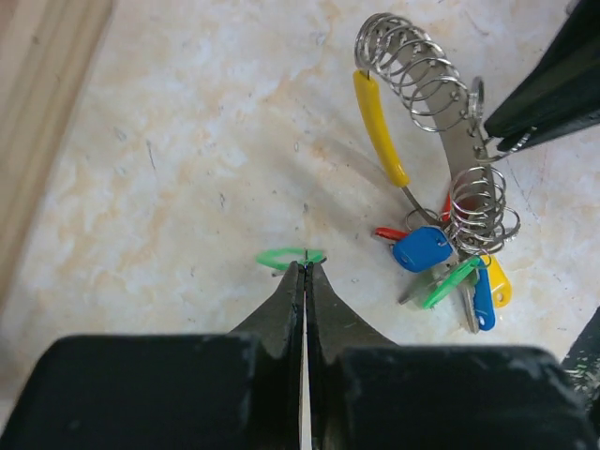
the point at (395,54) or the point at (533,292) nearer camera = point at (395,54)
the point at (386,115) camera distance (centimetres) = 25.6
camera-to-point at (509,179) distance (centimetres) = 25.3
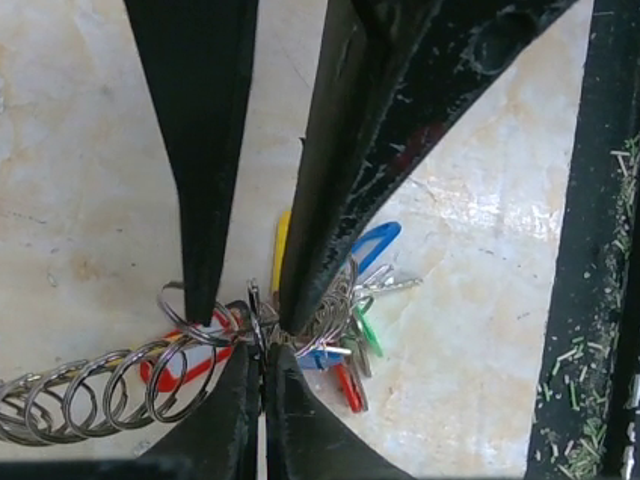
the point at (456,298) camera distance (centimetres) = 26.8
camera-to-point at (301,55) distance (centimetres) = 28.1
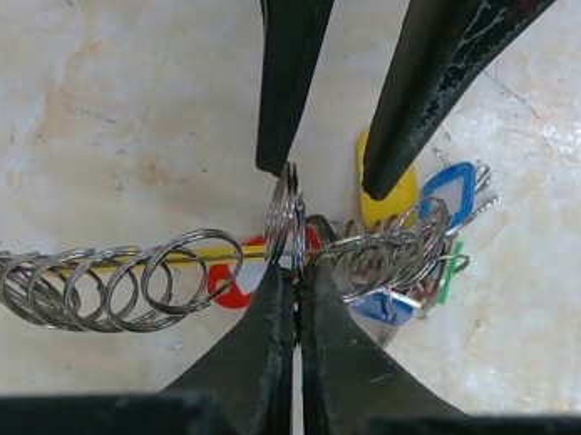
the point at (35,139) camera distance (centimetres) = 27.5
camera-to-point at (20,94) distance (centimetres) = 27.7
